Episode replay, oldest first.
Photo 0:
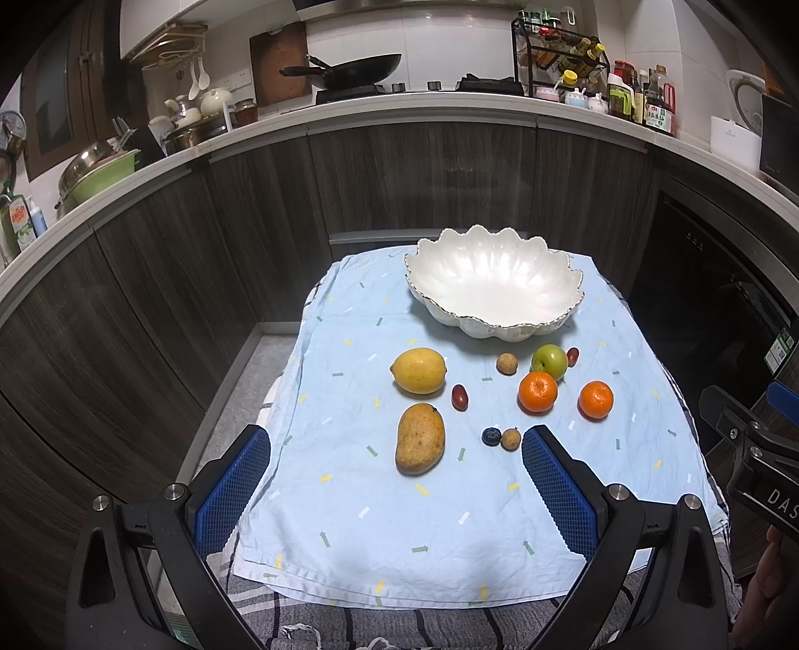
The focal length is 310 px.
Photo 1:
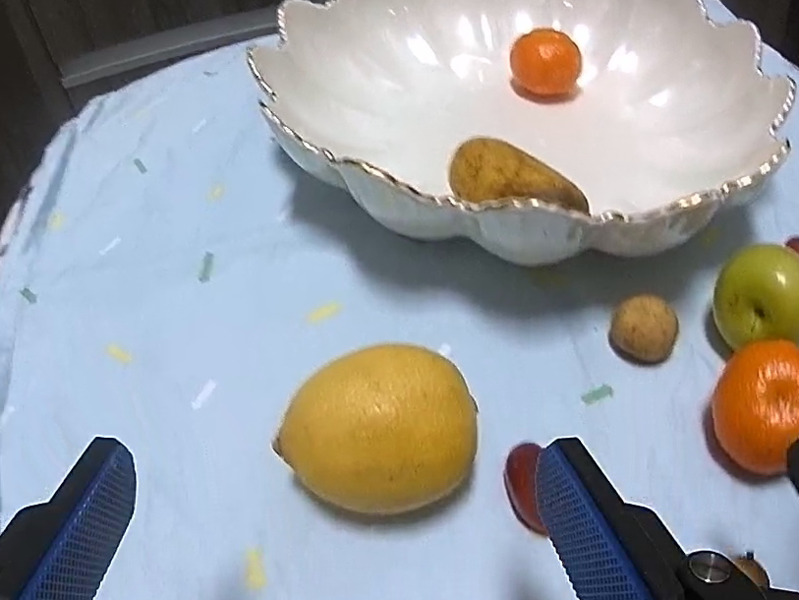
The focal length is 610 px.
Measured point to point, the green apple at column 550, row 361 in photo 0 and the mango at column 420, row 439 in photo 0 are 7.1 in apart.
